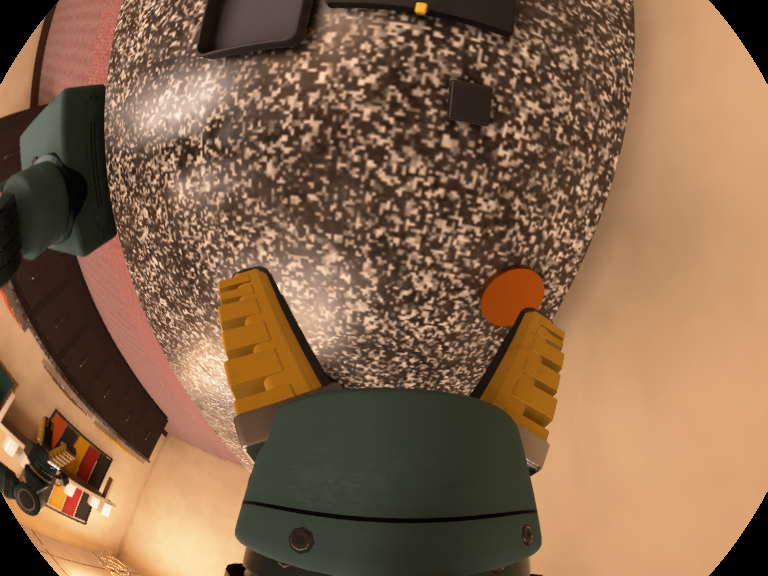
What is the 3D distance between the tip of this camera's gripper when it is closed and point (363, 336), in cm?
17.4

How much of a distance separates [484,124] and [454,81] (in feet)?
0.128

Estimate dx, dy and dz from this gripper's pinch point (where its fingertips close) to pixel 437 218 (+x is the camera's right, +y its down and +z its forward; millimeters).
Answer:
(39, -70, 92)

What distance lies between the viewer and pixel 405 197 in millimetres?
201

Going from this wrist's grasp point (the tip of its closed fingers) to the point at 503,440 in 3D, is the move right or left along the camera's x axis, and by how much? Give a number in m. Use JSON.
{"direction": "right", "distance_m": 0.017}

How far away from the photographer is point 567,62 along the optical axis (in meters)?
0.120

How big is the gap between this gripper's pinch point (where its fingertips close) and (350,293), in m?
0.142

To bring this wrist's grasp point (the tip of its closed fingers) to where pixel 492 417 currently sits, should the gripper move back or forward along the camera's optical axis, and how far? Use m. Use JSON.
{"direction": "back", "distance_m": 0.074}

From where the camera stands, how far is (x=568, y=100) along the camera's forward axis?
0.139m

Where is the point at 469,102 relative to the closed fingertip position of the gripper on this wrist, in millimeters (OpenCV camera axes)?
(56, -145, 30)

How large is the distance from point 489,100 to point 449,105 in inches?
1.22

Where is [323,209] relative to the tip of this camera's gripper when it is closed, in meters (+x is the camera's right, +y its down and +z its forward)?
(-0.056, -0.078, 0.092)

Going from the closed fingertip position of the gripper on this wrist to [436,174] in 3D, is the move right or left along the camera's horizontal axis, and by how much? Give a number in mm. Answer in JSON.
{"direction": "right", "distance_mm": 36}

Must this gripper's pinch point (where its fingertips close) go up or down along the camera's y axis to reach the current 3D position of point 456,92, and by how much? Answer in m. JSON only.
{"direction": "up", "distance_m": 0.151}

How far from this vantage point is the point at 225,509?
282.6 cm

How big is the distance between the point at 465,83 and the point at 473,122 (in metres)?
0.031

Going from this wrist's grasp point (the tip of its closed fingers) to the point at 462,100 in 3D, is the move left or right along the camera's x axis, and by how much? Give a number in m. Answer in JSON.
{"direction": "right", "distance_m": 0.050}

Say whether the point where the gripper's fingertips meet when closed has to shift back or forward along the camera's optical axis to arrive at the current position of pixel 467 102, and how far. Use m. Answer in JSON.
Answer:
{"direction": "forward", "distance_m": 0.031}

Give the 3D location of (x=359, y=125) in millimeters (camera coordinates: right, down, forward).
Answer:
(-19, -123, 171)

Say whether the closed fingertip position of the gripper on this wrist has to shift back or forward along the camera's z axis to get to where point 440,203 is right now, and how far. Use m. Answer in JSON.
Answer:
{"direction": "forward", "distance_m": 0.084}
